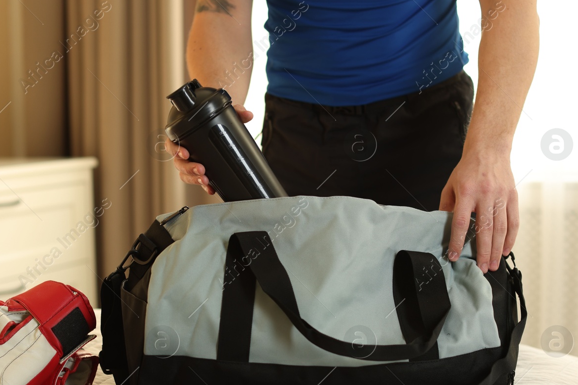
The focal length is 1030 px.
Sanity check: how long is the bottle lid really in m? Roughly is fine. 0.1 m
Distance from the black shaker bottle @ (221,144) to the black pants @ (370,144) in m? Roughly is fine. 0.3 m
Before the grasp: does the black shaker bottle fit within a 0.2 m grip aperture? yes
What's the z-distance of the black shaker bottle from the camera in m? Roughly is fine. 1.4 m
Guess how far the bottle lid is from the lens. Answer in m. Roughly is fine. 1.3 m
